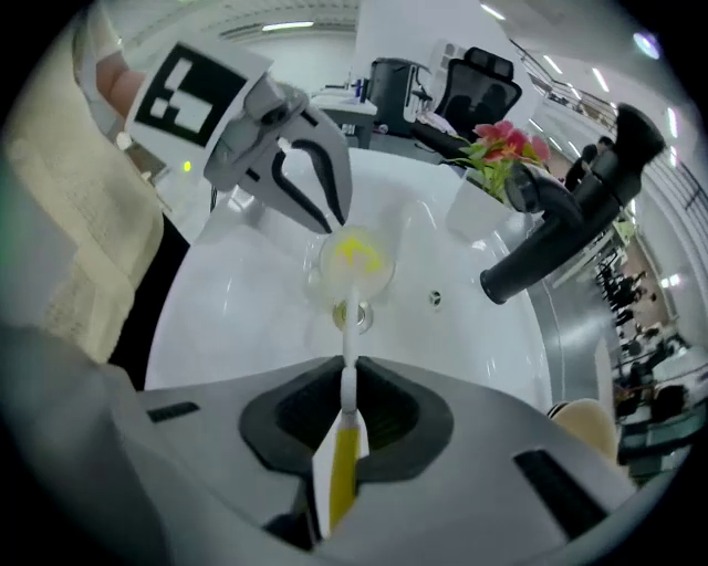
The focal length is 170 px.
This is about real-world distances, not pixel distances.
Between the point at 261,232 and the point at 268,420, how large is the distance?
0.592 feet

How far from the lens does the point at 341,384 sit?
0.093 metres

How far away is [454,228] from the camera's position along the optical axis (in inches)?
7.68

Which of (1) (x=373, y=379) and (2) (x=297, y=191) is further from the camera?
(2) (x=297, y=191)

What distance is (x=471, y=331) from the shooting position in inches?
5.63

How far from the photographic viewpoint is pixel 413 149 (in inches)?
65.52

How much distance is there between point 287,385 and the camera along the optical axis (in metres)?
0.065

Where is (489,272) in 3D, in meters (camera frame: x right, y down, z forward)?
(0.154, -0.005, 0.157)

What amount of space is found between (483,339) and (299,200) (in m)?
0.225

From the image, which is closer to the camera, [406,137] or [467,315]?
[467,315]

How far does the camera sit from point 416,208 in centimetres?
23.0

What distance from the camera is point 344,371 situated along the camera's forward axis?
3.78 inches

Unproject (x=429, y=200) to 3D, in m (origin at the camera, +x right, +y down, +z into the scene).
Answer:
(0.122, -0.121, 0.237)

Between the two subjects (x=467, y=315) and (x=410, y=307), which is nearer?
(x=467, y=315)

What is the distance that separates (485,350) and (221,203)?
1.127 ft

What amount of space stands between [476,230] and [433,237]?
0.182ft

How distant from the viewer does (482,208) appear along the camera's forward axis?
0.150 meters

